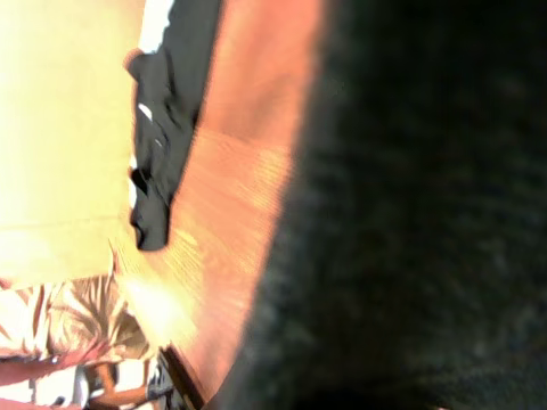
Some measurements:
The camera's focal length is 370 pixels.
Input: In this picture, how far from the camera is the spot at (234, 189), in centimetres? No need to be exact. Tell me briefly.
Output: Looks like 47 cm.
Input: Looking at this photo, what's the depth of the spot at (212, 201), in centimetres? No need to be exact. Tell me briefly.
Output: About 52 cm from the camera.
Input: Of the two, the spot at (254, 253) and the spot at (165, 174), which one is farther back? Tell me briefly.
Output: The spot at (165, 174) is farther.
